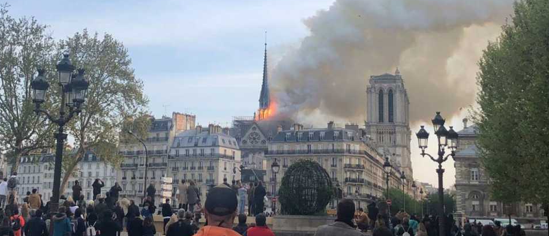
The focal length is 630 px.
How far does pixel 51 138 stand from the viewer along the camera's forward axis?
126ft

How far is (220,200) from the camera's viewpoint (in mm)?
4164

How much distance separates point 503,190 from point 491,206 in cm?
4605

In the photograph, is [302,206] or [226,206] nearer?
[226,206]

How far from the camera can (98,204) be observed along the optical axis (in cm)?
1902

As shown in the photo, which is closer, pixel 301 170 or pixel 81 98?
pixel 81 98

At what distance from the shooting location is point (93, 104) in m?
39.7

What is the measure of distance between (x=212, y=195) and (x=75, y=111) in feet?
42.6

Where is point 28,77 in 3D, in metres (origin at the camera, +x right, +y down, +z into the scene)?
(-14.45, -2.37, 37.40)

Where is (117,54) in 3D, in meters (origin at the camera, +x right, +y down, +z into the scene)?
(-10.08, -4.07, 40.76)

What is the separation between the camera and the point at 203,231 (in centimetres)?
398

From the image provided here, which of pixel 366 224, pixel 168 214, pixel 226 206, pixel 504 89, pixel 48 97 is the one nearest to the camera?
pixel 226 206

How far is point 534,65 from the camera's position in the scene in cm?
2303

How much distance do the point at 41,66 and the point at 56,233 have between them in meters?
24.9

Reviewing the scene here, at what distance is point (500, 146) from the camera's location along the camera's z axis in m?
26.9

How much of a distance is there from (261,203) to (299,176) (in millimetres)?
2060

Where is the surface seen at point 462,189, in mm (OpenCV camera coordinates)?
(22126, 8403, 74278)

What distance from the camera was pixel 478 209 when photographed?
242 feet

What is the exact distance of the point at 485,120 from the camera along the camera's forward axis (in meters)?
30.6

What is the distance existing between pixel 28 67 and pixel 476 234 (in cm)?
2977

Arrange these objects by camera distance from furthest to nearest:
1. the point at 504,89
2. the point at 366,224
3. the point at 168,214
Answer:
the point at 504,89 > the point at 168,214 > the point at 366,224

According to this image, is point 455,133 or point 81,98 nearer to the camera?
point 81,98

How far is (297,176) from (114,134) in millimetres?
21087
